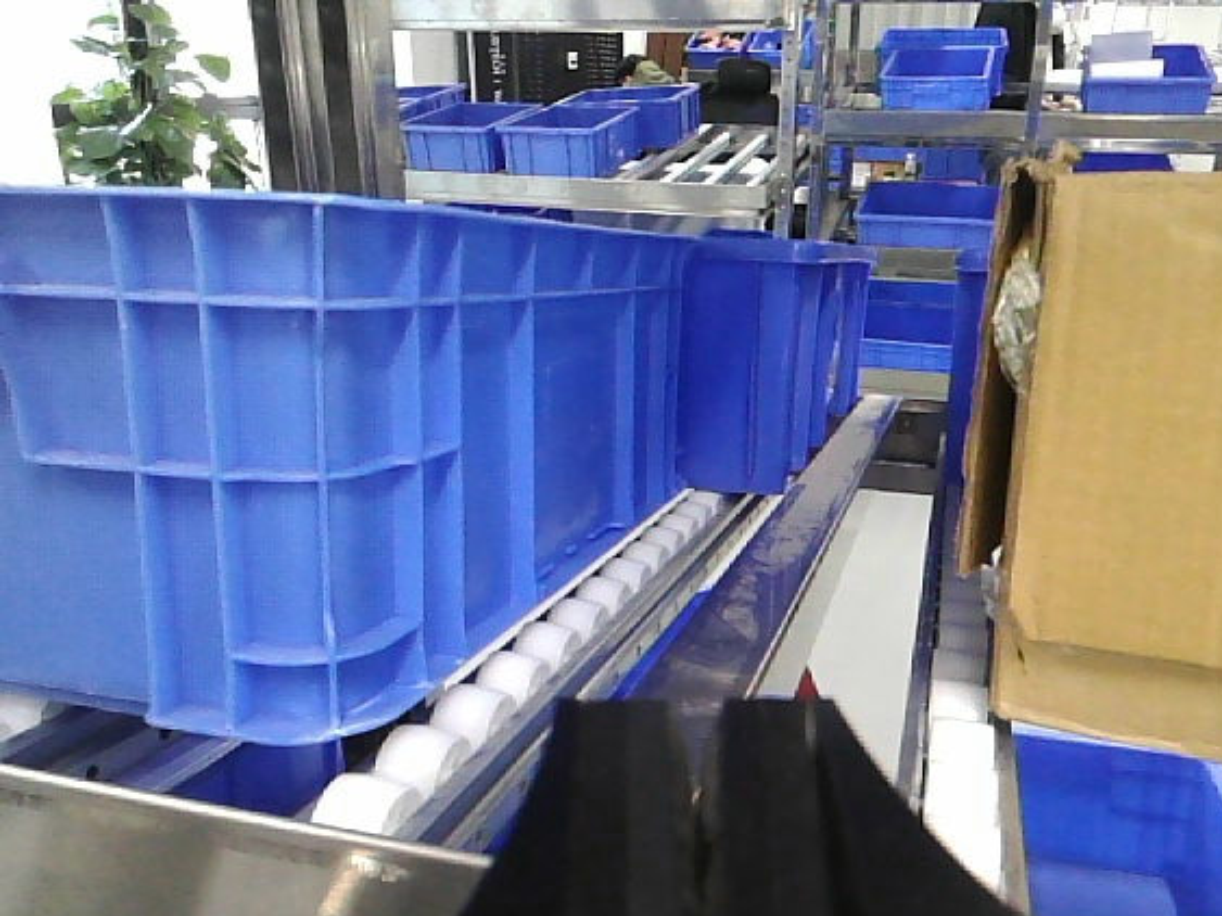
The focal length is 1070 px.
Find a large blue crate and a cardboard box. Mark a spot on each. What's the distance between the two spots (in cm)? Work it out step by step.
Large blue crate: pixel (1151, 873), depth ≈ 128.3 cm
Cardboard box: pixel (1179, 489), depth ≈ 39.2 cm
Offset across the image ≈ 59.0 cm
Depth offset = 128.3 - 39.2 = 89.1 cm
Straight-line distance = √(offset across the image² + depth offset²) = √(59.0² + 89.1²) = 106.9 cm
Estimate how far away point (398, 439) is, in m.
0.384
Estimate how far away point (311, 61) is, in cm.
102.3
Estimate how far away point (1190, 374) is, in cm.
38.6
